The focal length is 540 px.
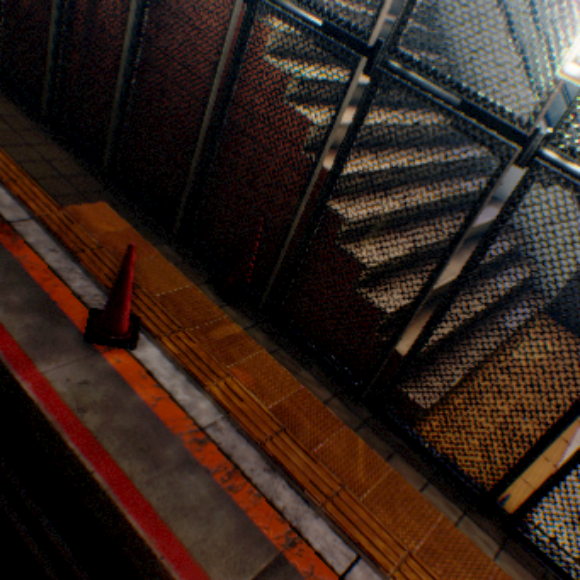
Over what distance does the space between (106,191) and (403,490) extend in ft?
14.4

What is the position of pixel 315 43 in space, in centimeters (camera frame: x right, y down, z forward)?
(19, -184, 416)

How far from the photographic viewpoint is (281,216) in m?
5.09

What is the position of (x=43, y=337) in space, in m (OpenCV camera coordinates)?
(-1.86, 0.37, 4.11)

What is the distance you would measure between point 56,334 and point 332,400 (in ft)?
7.53

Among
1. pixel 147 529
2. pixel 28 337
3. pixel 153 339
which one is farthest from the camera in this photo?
pixel 153 339

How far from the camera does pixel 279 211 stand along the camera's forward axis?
15.6ft

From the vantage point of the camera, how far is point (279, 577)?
3.25 metres

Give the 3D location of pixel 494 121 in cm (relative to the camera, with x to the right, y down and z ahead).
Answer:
(133, -109, 357)

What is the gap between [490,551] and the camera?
396 cm

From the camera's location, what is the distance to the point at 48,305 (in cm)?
440

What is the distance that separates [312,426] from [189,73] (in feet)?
10.9

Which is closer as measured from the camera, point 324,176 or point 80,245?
point 324,176

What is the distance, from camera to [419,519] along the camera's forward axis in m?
3.96

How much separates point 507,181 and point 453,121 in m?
4.40

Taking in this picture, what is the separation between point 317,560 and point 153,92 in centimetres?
475

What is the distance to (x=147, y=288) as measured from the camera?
16.4 feet

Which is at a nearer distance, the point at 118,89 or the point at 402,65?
the point at 402,65

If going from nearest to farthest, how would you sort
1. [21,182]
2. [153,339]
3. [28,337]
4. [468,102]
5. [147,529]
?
[147,529] → [468,102] → [28,337] → [153,339] → [21,182]

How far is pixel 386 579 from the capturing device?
3.48 m

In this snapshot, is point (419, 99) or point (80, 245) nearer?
point (419, 99)

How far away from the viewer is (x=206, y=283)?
5.40m

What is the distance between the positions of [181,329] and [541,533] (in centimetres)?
324
